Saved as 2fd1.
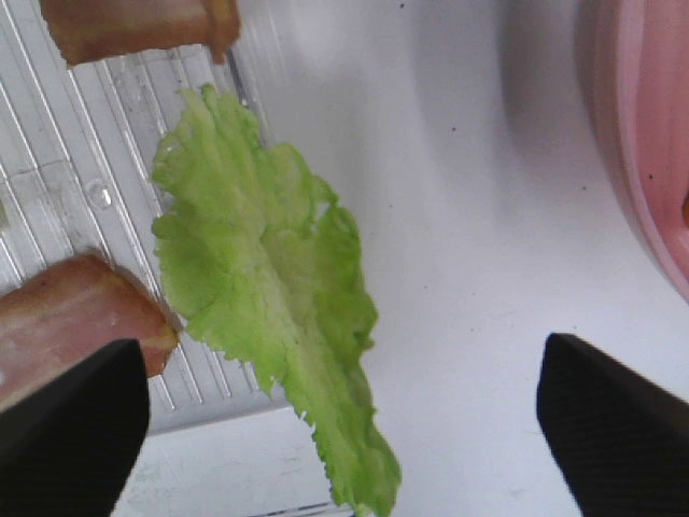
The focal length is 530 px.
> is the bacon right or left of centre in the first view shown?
Left
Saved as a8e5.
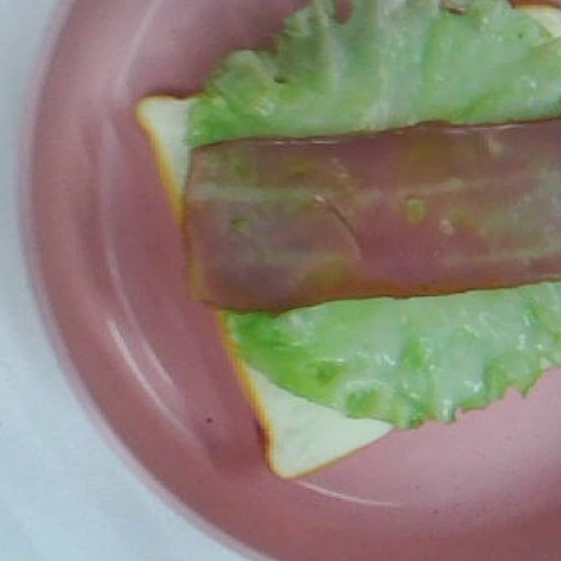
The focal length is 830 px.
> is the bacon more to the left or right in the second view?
Right
